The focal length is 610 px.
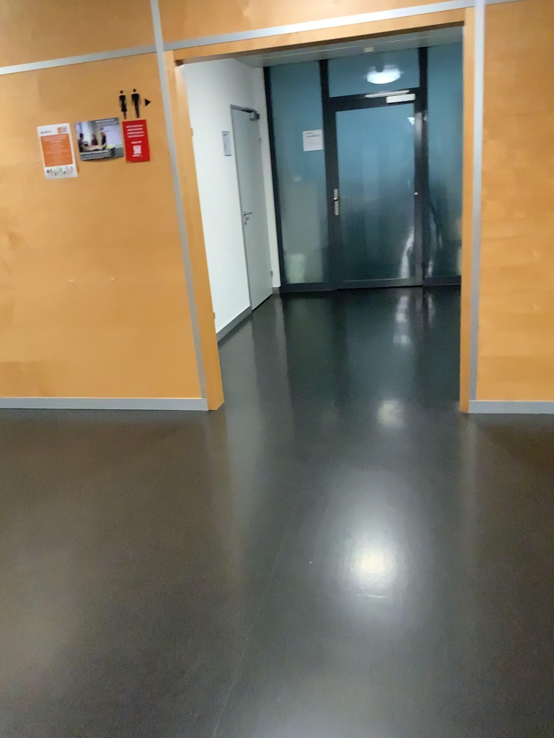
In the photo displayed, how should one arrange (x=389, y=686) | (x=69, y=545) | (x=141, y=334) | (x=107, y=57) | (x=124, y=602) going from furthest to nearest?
1. (x=141, y=334)
2. (x=107, y=57)
3. (x=69, y=545)
4. (x=124, y=602)
5. (x=389, y=686)

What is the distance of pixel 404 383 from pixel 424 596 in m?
2.12

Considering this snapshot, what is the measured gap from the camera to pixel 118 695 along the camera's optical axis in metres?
1.75

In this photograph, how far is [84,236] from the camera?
3.70m

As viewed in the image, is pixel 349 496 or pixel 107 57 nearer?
pixel 349 496

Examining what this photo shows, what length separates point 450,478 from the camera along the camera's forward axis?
2.78 meters

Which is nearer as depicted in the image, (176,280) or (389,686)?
(389,686)

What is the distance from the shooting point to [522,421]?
3.32 m

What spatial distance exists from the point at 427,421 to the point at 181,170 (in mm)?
1984

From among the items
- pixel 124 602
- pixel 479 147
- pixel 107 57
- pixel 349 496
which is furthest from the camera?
pixel 107 57

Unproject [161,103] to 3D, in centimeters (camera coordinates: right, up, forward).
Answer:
(-63, 141, 334)

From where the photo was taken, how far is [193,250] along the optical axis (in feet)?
11.9

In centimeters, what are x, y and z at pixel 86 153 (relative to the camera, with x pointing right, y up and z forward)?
(-109, 120, 353)

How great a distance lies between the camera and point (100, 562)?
2381mm

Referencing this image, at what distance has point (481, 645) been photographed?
5.94 ft

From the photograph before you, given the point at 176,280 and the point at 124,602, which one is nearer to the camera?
the point at 124,602

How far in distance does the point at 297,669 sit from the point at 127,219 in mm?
2687

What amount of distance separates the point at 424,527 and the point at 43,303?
2754mm

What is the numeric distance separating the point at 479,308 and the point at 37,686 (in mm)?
2639

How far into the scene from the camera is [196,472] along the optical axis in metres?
3.06

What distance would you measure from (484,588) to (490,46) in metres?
2.46

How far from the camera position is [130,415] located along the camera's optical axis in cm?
388

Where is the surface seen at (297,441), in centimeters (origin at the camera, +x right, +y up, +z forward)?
(12, -44, 331)
